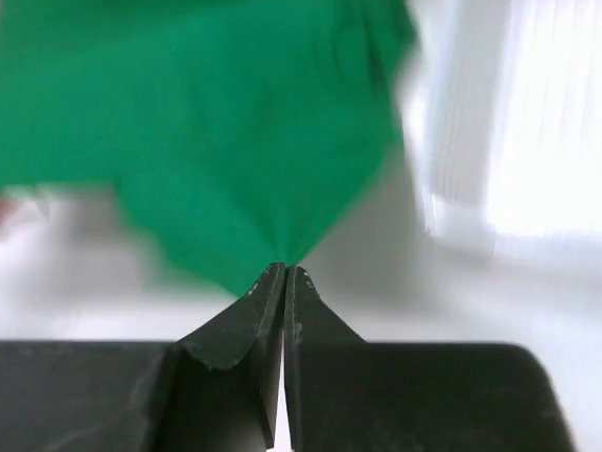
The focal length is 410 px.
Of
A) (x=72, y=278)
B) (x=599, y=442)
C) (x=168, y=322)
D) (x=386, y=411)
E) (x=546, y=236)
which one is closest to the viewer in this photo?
(x=386, y=411)

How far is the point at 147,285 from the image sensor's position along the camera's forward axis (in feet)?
1.822

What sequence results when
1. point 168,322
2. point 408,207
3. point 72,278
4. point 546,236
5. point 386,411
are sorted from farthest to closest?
point 72,278 > point 168,322 > point 408,207 > point 546,236 > point 386,411

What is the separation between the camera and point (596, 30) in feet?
1.139

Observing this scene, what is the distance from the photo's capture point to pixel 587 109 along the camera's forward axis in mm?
353

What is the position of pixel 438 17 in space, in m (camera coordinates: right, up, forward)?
(0.130, 0.197, 0.385)

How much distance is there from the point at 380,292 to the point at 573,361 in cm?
17.1

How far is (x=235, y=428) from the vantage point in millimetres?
61

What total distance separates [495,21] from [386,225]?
215 mm

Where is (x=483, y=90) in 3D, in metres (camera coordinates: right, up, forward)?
(0.171, 0.127, 0.382)

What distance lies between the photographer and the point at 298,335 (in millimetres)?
83

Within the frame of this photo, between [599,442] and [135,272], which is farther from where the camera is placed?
[135,272]

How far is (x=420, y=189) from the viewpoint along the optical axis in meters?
0.418

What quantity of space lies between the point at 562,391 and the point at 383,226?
0.213 m

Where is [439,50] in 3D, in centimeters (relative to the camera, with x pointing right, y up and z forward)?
(13.0, 16.4, 38.4)

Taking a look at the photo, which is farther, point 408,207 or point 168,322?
point 168,322

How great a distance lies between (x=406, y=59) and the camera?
0.415 metres

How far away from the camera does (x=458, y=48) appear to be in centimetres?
37.7

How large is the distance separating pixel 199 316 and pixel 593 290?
410 millimetres

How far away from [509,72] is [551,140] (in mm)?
73

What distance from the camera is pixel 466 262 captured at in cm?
38.6

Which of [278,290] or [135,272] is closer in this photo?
[278,290]

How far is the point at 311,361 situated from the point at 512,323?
1.224 feet
